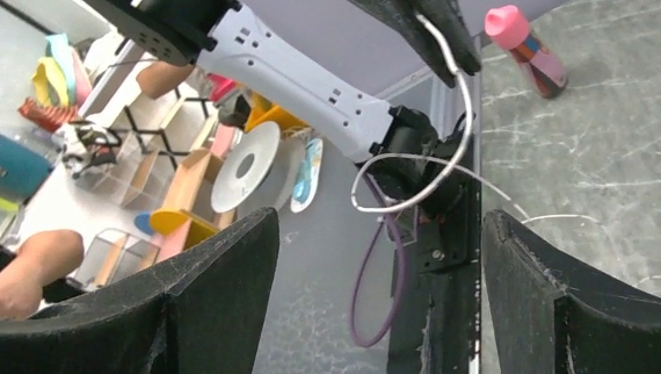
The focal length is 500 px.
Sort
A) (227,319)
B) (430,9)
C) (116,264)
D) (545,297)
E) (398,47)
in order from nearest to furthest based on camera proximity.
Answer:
(545,297) < (227,319) < (430,9) < (398,47) < (116,264)

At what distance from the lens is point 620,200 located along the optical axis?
0.449m

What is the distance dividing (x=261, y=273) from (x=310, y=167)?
796 millimetres

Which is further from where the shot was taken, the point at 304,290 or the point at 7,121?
the point at 7,121

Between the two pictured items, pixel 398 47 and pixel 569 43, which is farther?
pixel 398 47

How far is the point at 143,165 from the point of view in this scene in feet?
9.371

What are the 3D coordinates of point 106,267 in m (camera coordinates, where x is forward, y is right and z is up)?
(2.510, -1.023, -0.367)

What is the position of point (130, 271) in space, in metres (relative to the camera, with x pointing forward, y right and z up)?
(2.569, -0.937, -0.394)

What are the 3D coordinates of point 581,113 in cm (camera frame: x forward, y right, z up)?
(53.5, 28.5, 8.3)

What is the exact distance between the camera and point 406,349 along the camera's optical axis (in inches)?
21.84

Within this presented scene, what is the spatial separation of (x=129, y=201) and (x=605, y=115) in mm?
2622

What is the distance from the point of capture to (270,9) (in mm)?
801

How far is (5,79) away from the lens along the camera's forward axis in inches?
112.29

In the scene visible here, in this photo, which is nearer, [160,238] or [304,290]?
[304,290]

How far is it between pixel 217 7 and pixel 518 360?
451 mm

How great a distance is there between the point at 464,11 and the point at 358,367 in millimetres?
523

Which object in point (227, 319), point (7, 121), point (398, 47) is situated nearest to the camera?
point (227, 319)

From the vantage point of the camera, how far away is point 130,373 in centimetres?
7.3

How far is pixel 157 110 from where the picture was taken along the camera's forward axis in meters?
2.998

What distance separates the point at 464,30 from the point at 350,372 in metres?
0.534

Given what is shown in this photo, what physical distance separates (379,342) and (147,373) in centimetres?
54.6

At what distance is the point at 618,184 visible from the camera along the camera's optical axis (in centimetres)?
45.8

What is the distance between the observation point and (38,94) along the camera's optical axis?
293.4 cm
